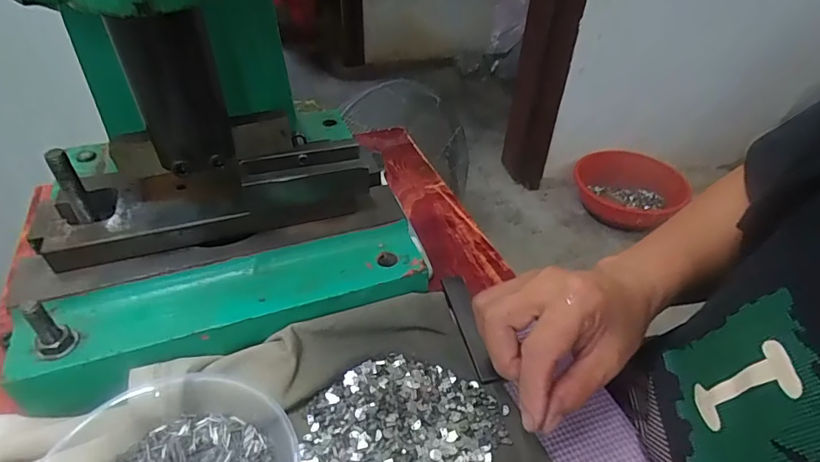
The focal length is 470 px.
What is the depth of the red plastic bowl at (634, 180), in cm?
169.7
